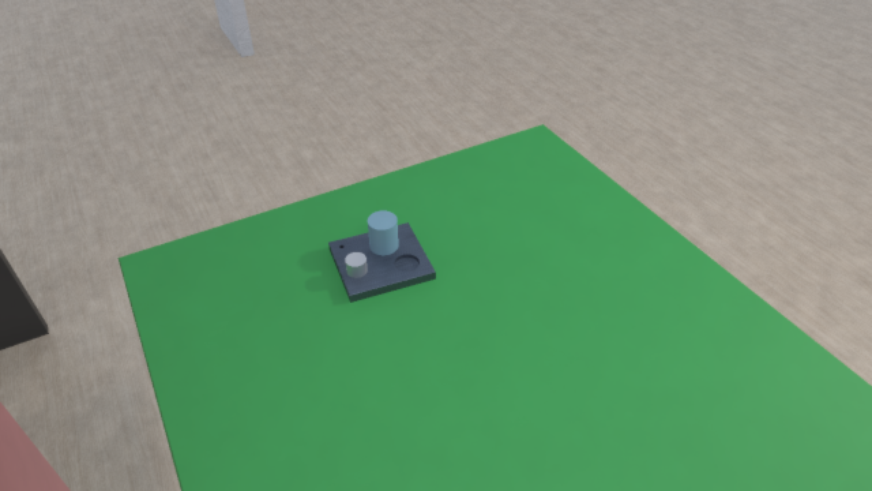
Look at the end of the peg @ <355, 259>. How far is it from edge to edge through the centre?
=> 2.6 cm.
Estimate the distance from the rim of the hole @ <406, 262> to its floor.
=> 0.6 cm.
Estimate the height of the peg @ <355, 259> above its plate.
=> 1.9 cm.
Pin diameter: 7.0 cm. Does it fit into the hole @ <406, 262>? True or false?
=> False.
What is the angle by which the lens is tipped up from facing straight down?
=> 48 deg.
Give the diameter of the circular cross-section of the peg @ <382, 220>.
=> 3.8 cm.
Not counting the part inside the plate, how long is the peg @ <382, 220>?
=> 4.3 cm.
